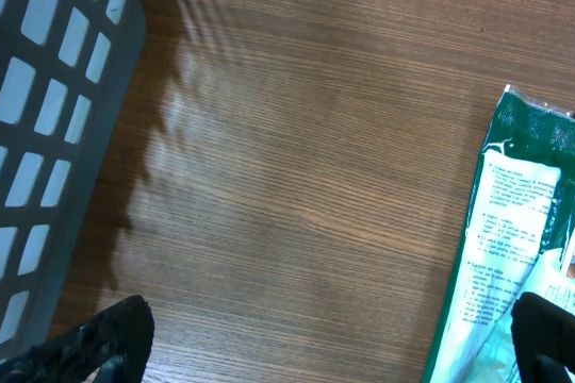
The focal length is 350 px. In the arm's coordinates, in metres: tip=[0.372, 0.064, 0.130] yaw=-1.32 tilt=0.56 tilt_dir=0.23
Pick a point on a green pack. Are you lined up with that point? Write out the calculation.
Green pack: pixel (570, 185)
Where the gripper would land: (325, 263)
Gap right in the picture: about 0.164 m
Gap up in the picture: about 0.053 m
Picture right, in the arm's axes = (cos(yaw), sin(yaw)) = (cos(-1.32), sin(-1.32)) = (0.248, -0.969)
Picture up, in the arm's axes = (-sin(yaw), cos(yaw)) = (0.969, 0.248)
Move = gap right * picture right + gap up * picture up = 0.164 * (0.248, -0.969) + 0.053 * (0.969, 0.248) = (0.092, -0.146) m
Goal = tip + move = (0.372, 0.064) + (0.092, -0.146) = (0.464, -0.082) m
Distance to move = sqrt(0.092^2 + (-0.146)^2) = 0.173 m
Lined up (within 0.02 m)? 0.173 >= 0.02, so no
